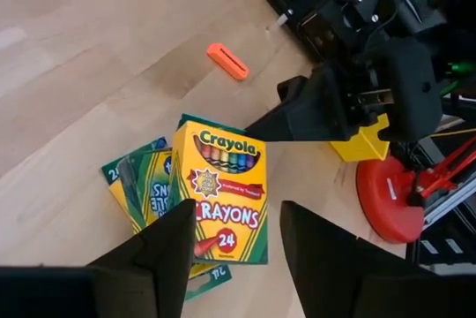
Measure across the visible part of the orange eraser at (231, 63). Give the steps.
Physical size: about 6.1 cm
Opposite edges: (210, 45), (246, 76)
Size in pixels = sqrt((246 - 210)^2 + (76 - 45)^2) = 48 px
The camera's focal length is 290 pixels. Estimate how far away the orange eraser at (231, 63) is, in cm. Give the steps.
Depth = focal length * physical size / size in pixels = 290 * 6.1 / 48 = 36.9 cm
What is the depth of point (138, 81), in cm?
29.5
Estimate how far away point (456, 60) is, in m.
0.207
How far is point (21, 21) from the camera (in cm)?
25.0
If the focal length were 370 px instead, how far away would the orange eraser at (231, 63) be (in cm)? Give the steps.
Depth = focal length * physical size / size in pixels = 370 * 6.1 / 48 = 47.0 cm
